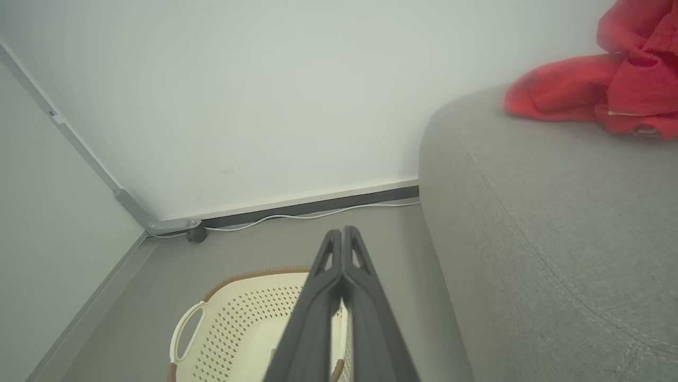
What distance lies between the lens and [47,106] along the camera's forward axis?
67.4 cm

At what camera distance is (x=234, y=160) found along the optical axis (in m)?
0.800

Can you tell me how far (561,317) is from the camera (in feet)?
0.609

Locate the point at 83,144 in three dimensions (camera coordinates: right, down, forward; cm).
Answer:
(-76.6, -20.1, 76.2)

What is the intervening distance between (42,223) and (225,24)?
680 mm

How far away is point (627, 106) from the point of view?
0.231 m

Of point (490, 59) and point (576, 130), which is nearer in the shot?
point (576, 130)

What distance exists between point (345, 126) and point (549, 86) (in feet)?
1.589

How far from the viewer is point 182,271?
839 mm

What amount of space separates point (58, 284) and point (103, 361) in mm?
233

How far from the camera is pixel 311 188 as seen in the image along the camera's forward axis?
2.813ft

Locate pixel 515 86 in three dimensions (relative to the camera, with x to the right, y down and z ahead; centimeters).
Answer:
(23.3, -16.4, 33.8)

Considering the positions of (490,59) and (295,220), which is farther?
(295,220)

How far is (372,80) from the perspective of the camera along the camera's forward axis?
63.6 centimetres

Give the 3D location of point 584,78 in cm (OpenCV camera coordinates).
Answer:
(25.3, -13.6, 25.7)

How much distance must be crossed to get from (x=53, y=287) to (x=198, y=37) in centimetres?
72.9

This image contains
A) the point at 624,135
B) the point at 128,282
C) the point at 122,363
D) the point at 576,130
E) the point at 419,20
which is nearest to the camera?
the point at 624,135

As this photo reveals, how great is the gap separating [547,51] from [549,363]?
684mm

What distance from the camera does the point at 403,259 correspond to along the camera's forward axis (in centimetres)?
67.1

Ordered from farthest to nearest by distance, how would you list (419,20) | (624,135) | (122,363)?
(122,363), (419,20), (624,135)

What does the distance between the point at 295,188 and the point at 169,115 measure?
1.319 feet

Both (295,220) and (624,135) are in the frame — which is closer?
(624,135)

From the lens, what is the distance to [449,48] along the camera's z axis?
22.90 inches
